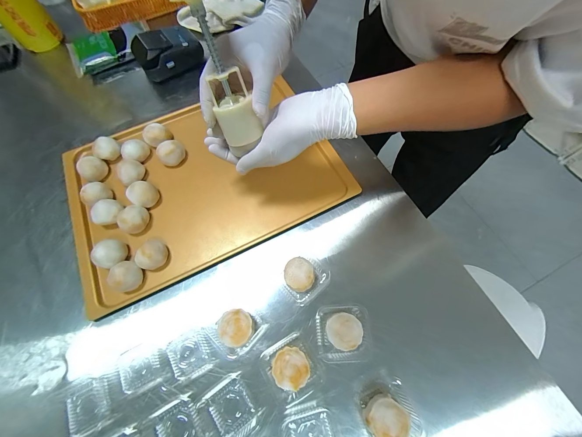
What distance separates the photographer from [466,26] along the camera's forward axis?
223mm

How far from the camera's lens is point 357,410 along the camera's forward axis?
299 mm

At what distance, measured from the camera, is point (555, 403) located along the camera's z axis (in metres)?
1.078

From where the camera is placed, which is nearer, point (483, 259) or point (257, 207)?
point (257, 207)

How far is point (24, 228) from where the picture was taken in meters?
0.395

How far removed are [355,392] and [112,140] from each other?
1.781 feet

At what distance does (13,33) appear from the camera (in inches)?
21.53

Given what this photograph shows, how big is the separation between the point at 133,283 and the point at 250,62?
32.0 centimetres

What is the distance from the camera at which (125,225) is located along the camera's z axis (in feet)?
1.219

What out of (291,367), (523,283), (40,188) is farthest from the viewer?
(523,283)

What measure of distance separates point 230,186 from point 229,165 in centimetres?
3.8

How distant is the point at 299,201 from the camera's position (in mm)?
409

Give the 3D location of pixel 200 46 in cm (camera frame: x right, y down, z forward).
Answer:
(-19.3, -36.6, 53.5)

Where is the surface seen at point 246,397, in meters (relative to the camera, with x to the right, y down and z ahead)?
(-0.054, 0.217, 0.303)

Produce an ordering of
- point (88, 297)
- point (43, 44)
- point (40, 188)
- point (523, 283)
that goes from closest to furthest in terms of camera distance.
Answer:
point (88, 297), point (40, 188), point (43, 44), point (523, 283)

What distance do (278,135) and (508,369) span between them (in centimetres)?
146.2

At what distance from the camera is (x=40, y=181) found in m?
0.427

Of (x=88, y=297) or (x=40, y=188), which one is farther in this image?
(x=40, y=188)

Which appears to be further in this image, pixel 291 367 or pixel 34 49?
pixel 34 49

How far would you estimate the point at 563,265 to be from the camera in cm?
122.8

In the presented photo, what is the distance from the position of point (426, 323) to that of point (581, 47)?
1398 mm

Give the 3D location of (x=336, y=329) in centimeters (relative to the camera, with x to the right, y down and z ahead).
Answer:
(5.5, 13.5, 30.5)

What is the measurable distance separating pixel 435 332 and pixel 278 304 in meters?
1.278
